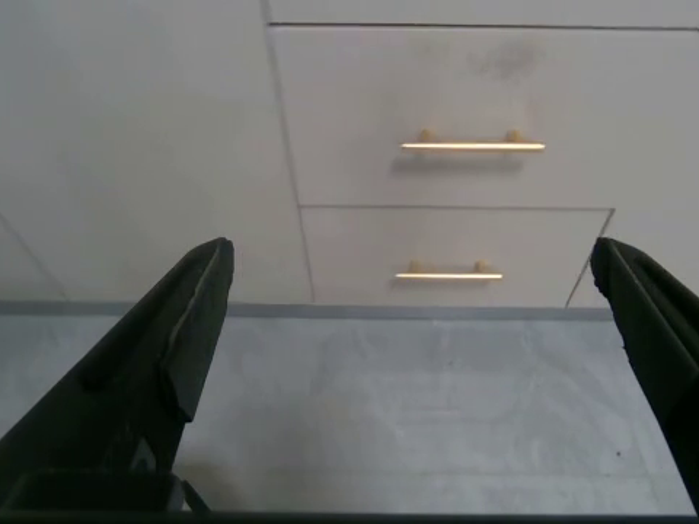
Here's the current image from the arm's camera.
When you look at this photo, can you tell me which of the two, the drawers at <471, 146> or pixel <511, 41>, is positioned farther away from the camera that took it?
the drawers at <471, 146>
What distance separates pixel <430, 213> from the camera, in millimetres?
628 mm
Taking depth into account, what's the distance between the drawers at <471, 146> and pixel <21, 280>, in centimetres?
71.2 cm
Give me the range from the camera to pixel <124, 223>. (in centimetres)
66.8 cm
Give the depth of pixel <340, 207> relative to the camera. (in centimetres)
62.7 cm
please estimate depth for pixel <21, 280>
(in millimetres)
775 mm
